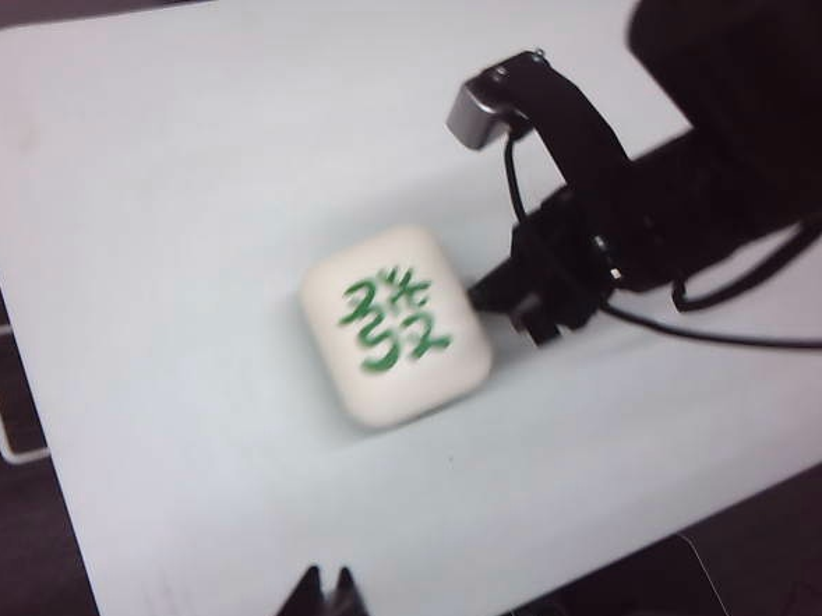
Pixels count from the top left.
### Lateral shift needed to align the end effector with the white-rimmed dark rectangle?
(A) 229 mm right
(B) 229 mm left
B

### How far are the fingers' ends from the foam mahjong?
(A) 30 mm
(B) 121 mm
(C) 60 mm
(D) 243 mm
D

### The white-rimmed dark rectangle — how far ahead of the fingertips along the approach axis?
(A) 569 mm
(B) 261 mm
(C) 120 mm
B

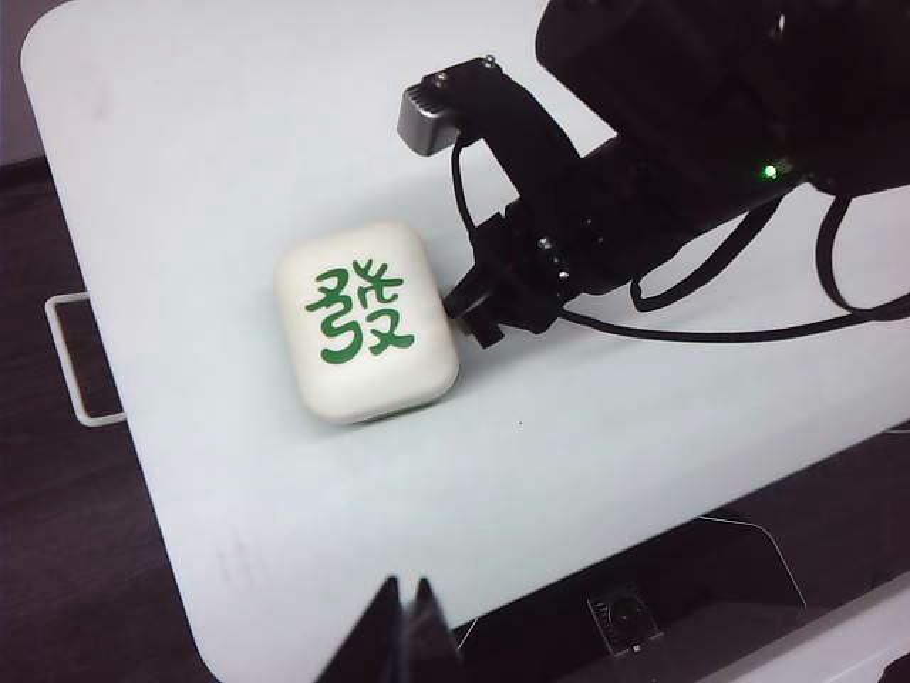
### Lateral shift needed to align the end effector with the foam mahjong?
(A) 45 mm left
(B) 45 mm right
A

### The foam mahjong — how far ahead of the fingertips along the approach axis?
(A) 235 mm
(B) 386 mm
A

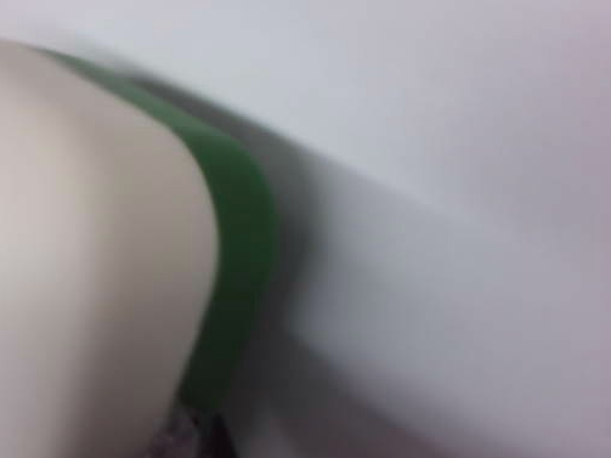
### Lateral shift needed to align the end effector with the foam mahjong located at (32, 263)?
(A) 23 mm right
(B) 23 mm left
B

